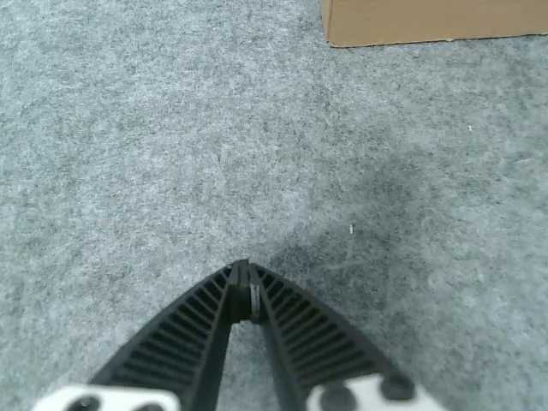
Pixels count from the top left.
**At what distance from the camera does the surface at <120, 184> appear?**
18.5 cm

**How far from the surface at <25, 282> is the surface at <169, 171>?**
7.8 cm

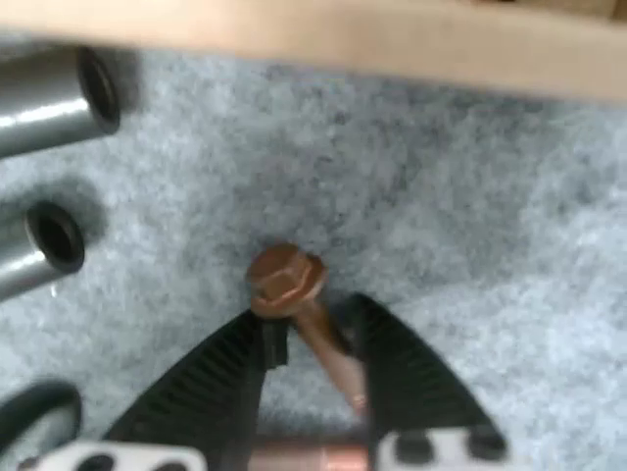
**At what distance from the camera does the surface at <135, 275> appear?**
11.4 cm

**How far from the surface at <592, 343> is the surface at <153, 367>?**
12.9 cm

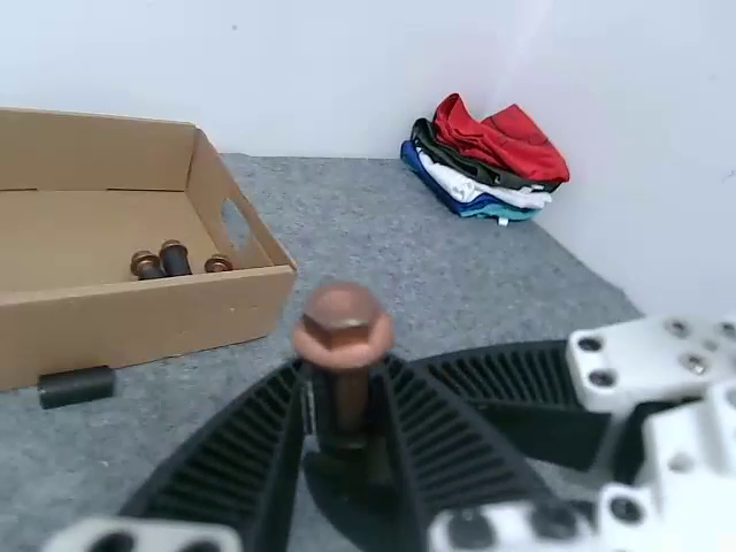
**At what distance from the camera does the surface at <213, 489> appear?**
8.4 cm

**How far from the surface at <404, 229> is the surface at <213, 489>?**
50.7 cm

